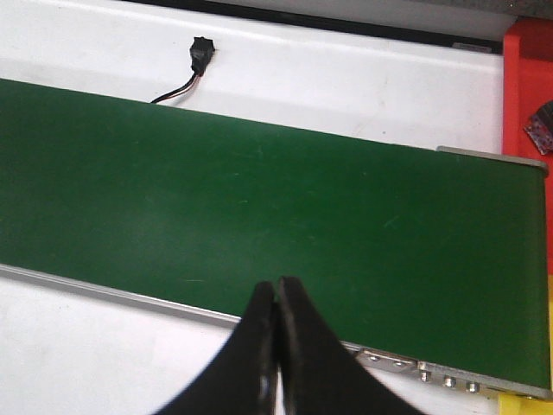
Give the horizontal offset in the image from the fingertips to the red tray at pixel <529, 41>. Approximately 9.5 inches right.
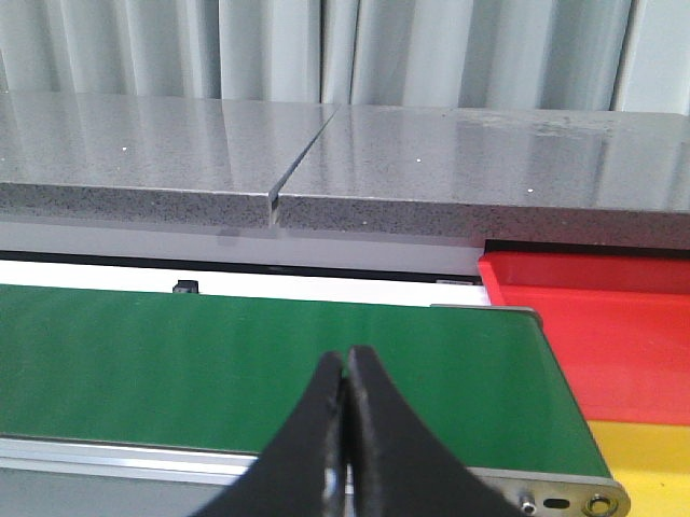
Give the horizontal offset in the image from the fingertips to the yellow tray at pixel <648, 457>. Approximately 7.4 inches right.
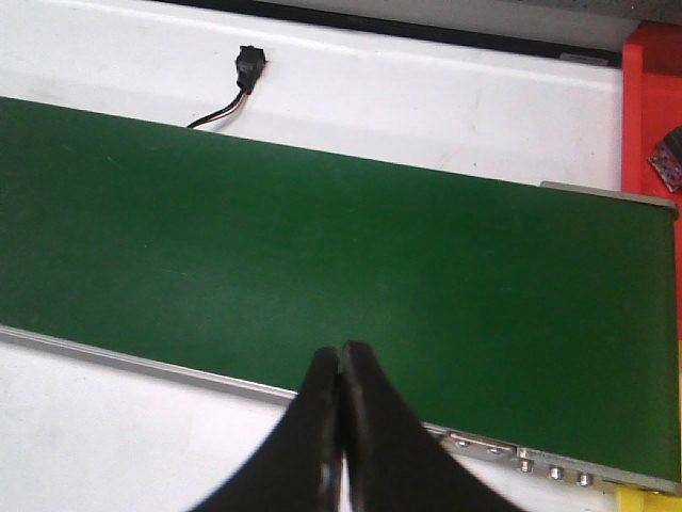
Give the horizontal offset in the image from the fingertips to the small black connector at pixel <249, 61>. Approximately 3.1 inches left.
